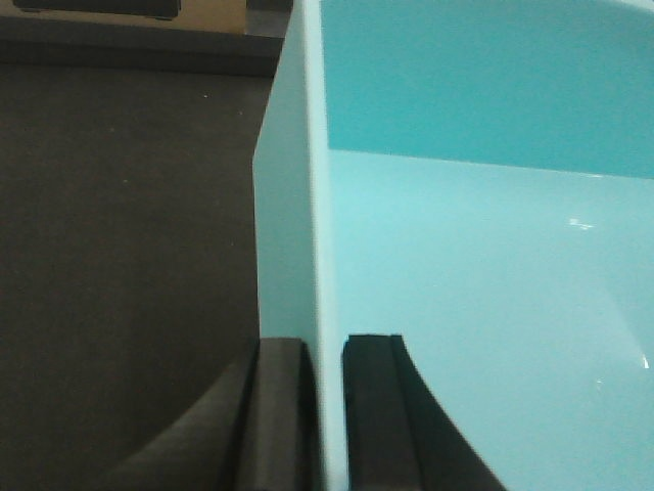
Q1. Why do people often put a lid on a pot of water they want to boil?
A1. A lid traps heat, so the water boils sooner.

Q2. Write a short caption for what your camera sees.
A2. Gripper at the rim of a turquoise container

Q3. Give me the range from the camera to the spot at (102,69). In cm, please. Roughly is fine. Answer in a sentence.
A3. In camera coordinates, the spot at (102,69) has a depth of 79 cm.

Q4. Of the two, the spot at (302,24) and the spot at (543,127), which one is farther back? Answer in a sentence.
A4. Of the spot at (302,24) and the spot at (543,127), the one with the larger depth is the spot at (543,127).

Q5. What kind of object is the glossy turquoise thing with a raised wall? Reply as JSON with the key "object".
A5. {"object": "plastic container"}

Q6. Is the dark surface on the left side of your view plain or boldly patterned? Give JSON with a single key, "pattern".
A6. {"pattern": "plain"}

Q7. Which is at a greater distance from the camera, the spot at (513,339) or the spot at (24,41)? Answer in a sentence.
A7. Of the spot at (513,339) and the spot at (24,41), the one sitting further away is the spot at (24,41).

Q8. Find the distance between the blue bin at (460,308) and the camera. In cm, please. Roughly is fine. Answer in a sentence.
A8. The blue bin at (460,308) lies at roughly 23 cm from the camera.

